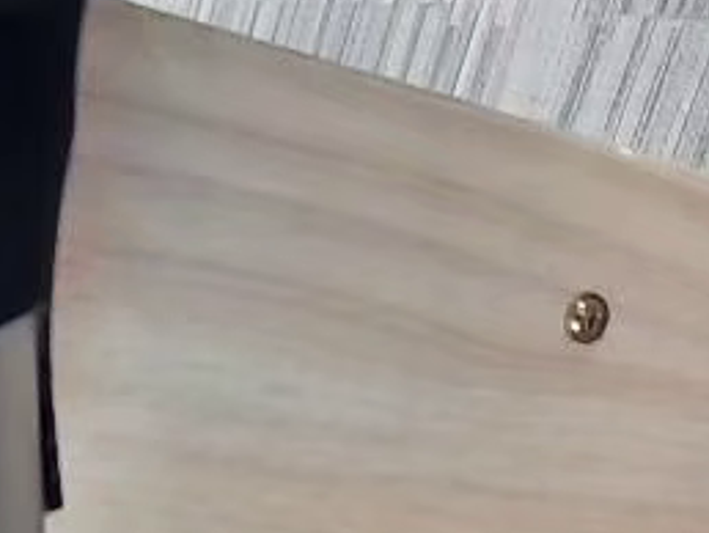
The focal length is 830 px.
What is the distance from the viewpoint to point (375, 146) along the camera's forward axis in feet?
0.523

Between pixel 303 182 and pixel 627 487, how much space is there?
0.105 m

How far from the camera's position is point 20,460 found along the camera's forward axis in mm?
67

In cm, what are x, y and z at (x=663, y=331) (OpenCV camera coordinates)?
(6.4, 1.3, 20.1)

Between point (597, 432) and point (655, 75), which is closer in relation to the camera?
point (597, 432)

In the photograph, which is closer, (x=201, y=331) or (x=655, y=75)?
(x=201, y=331)

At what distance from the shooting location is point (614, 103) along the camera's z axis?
3.107ft

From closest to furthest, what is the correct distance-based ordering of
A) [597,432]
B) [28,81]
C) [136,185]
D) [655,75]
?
[28,81] → [136,185] → [597,432] → [655,75]

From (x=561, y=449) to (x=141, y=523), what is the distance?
0.298ft

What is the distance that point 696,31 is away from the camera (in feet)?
2.878

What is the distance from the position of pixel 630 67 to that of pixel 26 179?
3.116 feet

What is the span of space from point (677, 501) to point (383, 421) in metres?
0.080

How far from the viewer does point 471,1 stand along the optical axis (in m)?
1.135

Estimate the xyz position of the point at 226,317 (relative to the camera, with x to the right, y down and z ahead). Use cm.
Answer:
(-2.4, 1.0, 15.7)

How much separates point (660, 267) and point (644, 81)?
0.784 m

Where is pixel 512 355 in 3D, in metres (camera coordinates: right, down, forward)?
(0.031, 0.018, 0.186)

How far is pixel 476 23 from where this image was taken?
3.681 ft

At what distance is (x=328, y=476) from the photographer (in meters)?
0.172

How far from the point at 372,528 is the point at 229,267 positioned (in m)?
0.062

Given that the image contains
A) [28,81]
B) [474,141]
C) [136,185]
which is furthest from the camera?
[474,141]

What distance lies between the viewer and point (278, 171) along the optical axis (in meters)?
0.153

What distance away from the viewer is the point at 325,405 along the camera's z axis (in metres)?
0.169

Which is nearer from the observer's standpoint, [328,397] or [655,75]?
[328,397]
